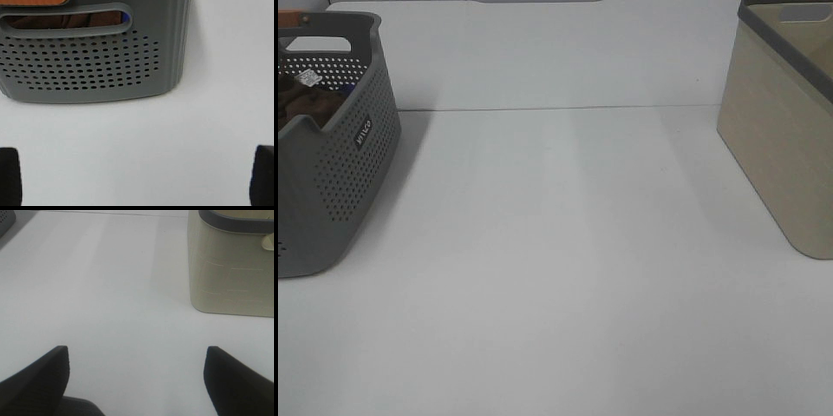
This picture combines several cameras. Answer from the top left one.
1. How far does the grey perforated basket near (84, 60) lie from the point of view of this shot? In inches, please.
about 14.8 in
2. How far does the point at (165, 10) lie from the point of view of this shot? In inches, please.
about 13.2 in
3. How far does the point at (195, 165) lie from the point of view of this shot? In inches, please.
about 15.5 in
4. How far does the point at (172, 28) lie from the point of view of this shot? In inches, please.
about 14.1 in
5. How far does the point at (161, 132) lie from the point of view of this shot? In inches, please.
about 16.5 in
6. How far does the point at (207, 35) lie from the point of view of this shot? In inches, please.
about 19.9 in
